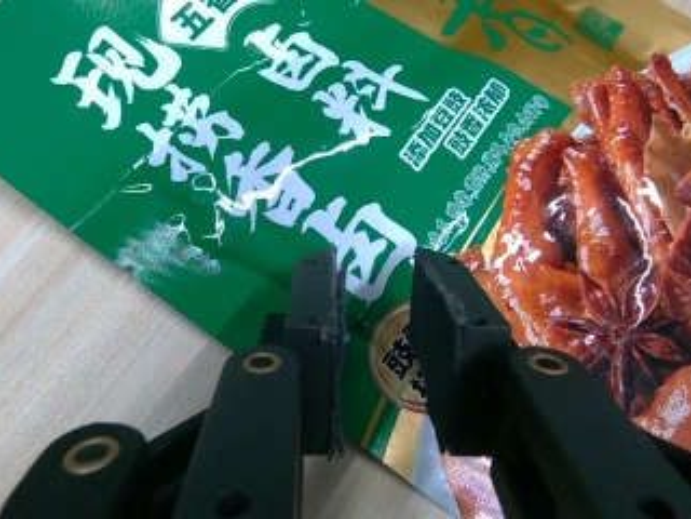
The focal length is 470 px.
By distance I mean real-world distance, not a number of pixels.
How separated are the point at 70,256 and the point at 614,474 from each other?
12.0 centimetres

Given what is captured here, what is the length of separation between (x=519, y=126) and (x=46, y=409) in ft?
0.445

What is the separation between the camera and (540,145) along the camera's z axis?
123 mm

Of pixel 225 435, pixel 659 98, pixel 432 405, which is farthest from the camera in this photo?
pixel 659 98

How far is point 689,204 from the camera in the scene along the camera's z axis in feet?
0.398

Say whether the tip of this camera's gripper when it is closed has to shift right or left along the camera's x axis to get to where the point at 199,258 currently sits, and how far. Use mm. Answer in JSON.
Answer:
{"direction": "left", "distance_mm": 42}

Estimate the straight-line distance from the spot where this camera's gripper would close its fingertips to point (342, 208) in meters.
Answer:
0.022

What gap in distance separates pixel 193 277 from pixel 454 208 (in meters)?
0.066

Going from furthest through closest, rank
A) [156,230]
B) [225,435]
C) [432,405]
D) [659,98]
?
[659,98], [156,230], [432,405], [225,435]

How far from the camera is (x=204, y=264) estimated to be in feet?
0.369

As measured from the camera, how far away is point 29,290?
112mm

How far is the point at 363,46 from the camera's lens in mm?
133

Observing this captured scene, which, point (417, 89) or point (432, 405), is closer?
point (432, 405)

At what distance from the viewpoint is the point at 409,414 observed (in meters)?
0.107

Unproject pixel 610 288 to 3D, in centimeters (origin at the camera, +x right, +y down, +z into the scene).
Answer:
(6.3, 0.7, 11.3)

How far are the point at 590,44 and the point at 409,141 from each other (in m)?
0.070

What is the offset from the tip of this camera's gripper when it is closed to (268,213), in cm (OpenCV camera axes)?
(-2.6, -1.9, 0.1)

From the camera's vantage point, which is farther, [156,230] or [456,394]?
[156,230]

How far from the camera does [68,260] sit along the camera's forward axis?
0.115m

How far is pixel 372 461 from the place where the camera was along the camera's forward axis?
0.108 meters

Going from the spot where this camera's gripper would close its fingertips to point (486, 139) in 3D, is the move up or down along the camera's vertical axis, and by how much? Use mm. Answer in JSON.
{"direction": "up", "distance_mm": 39}

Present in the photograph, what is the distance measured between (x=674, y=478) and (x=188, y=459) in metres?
0.058

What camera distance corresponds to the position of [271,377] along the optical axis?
2.52 inches

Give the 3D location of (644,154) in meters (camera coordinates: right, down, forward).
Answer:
(0.079, -0.028, 0.125)

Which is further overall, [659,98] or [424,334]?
[659,98]

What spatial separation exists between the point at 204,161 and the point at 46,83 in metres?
0.046

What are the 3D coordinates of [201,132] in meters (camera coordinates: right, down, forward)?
(-0.037, -0.033, 0.120)
